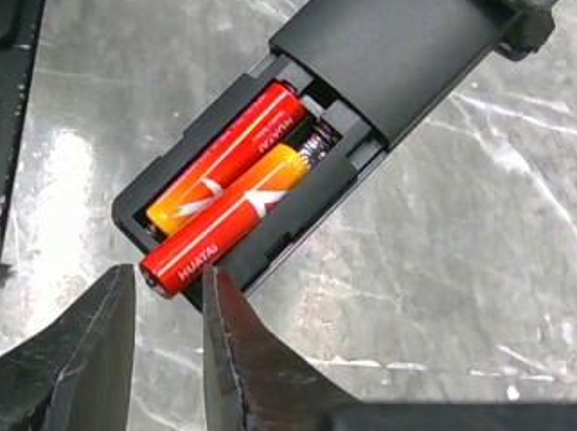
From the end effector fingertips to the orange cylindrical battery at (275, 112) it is 4.6cm.
